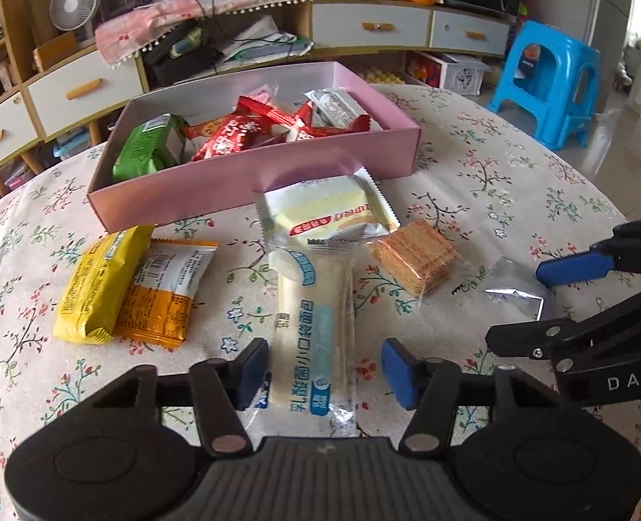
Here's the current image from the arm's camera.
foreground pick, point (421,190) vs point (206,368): point (206,368)
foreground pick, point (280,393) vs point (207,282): point (280,393)
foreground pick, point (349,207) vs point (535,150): point (349,207)
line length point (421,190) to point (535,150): 18.9 cm
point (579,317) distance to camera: 16.9 cm
